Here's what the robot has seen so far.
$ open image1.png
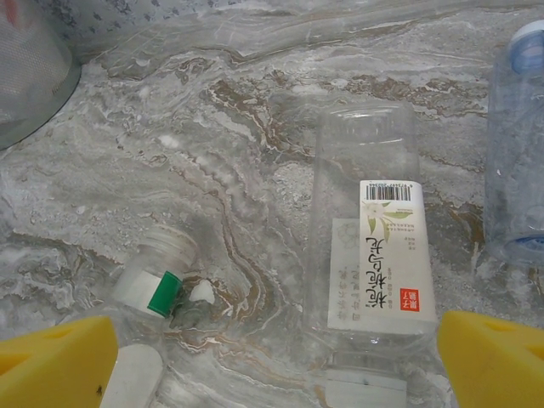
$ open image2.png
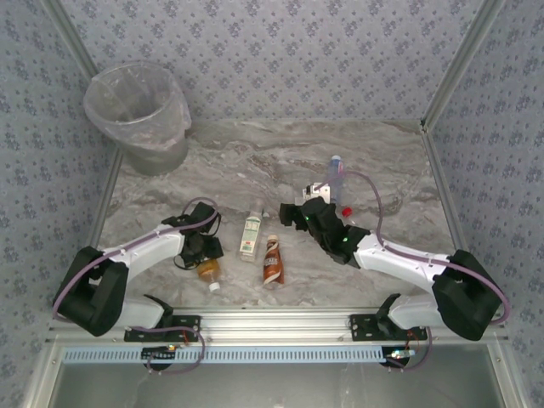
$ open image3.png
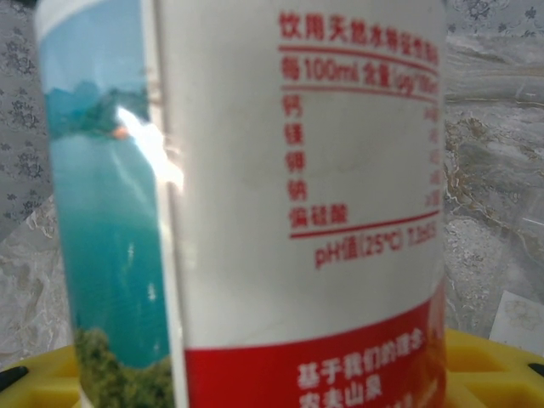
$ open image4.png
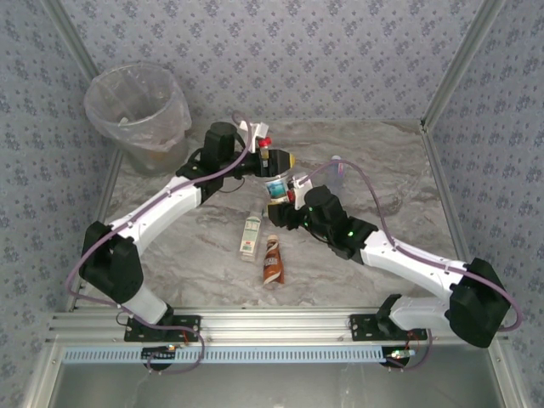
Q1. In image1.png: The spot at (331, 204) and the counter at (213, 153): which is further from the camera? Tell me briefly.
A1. The counter at (213, 153), I'd say.

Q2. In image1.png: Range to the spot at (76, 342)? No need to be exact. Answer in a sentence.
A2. I'd estimate 77mm.

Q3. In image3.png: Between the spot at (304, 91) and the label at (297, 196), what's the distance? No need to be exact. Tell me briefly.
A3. Around 15mm, point to point.

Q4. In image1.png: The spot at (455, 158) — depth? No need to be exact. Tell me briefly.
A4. Depth: 250mm.

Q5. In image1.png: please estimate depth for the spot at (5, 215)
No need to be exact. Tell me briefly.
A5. 370mm or so.

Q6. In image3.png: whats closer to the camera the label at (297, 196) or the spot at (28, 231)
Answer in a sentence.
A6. Pretty sure it's the label at (297, 196).

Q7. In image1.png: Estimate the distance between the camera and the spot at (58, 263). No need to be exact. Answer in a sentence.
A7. It's roughly 310mm from the lens.

